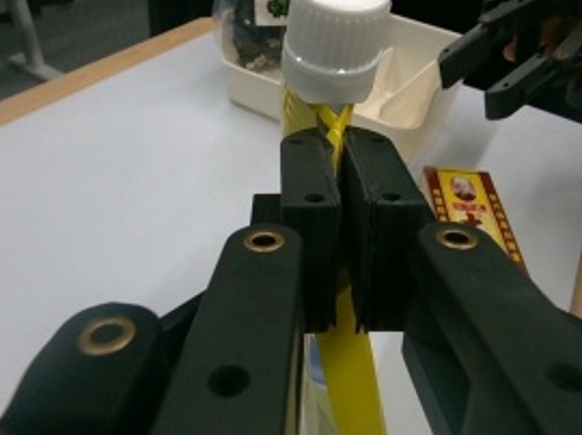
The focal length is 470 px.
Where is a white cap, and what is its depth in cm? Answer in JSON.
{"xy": [335, 37], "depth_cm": 10.1}
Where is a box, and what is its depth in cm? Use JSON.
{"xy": [404, 108], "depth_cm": 45.2}
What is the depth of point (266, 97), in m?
0.470
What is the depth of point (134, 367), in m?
0.054
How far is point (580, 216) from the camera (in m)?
0.418
